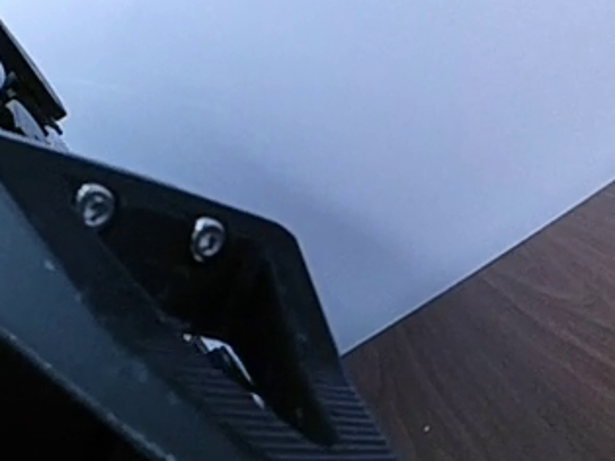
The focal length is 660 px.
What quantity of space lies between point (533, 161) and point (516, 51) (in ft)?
0.405

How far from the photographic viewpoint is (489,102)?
0.706 m

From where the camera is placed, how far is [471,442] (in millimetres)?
440

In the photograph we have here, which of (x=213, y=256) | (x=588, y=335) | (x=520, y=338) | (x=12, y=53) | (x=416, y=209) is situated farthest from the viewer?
(x=416, y=209)

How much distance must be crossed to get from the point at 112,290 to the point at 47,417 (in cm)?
5.1

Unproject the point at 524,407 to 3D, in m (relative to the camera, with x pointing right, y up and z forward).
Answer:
(0.155, -0.121, 0.440)

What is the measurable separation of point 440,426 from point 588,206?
32.5cm

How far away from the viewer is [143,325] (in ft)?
0.245

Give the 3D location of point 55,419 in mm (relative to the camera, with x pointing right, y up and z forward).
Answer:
(-47, -35, 113)

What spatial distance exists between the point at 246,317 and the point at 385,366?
0.515 meters

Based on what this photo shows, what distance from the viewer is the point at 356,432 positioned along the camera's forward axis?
0.082m

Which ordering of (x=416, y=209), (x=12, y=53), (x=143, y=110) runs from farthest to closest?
1. (x=416, y=209)
2. (x=143, y=110)
3. (x=12, y=53)

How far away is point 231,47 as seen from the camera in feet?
2.172

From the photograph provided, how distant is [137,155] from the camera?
0.667 metres

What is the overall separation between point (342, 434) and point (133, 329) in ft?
0.095

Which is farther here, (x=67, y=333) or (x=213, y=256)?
(x=213, y=256)

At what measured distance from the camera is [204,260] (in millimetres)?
111

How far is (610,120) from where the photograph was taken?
727 millimetres

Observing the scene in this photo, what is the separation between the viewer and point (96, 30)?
641mm

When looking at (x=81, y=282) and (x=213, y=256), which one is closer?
(x=81, y=282)

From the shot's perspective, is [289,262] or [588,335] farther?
[588,335]

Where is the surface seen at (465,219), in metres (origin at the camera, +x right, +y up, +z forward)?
(0.175, 0.014, 0.724)
